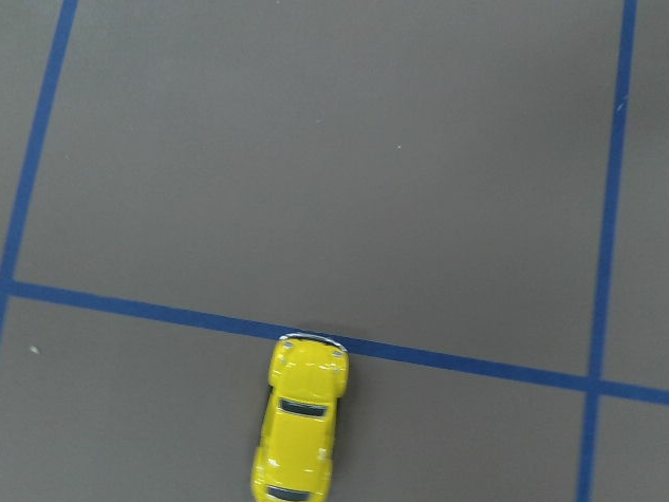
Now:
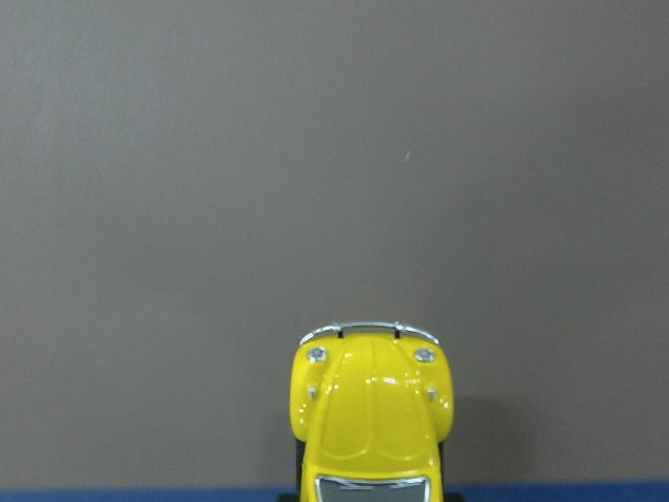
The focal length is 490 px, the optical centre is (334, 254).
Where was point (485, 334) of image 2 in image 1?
[416, 272]
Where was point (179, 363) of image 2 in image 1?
[223, 250]
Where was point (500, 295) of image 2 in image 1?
[430, 250]
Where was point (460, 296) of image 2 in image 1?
[406, 246]
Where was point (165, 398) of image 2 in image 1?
[209, 271]
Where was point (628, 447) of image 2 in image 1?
[484, 354]
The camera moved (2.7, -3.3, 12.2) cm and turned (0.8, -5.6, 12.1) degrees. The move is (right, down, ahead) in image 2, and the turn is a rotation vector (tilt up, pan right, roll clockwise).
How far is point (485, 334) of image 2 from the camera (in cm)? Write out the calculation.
Match in image 1: (416, 272)
Lens distortion: small
With the camera's turn undone = (416, 272) rotated by (-0.8, 5.6, -12.1) degrees = (469, 256)
Disparity in y = 256 − 334 = -78 px
Pixels from centre = 256 − 254 = 2 px
Depth = (focal length × move down − pixels from centre × move ahead) / disparity = (490 × (-3.3) − 2 × 12.2) / (-78) = (-1617 − 24.4) / (-78) = -1641.4 / (-78) = 21.0 cm
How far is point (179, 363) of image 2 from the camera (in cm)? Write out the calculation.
Match in image 1: (223, 250)
Lens distortion: small
With the camera's turn undone = (223, 250) rotated by (-0.8, 5.6, -12.1) degrees = (274, 275)
Disparity in x = 274 − 179 = 95 px
Pixels from centre = 274 − 334 = -60 px
Depth = (focal length × move right − pixels from centre × move ahead) / disparity = (490 × 2.7 − (-60) × 12.2) / 95 = (1323 − (-732)) / 95 = 2055 / 95 = 21.6 cm
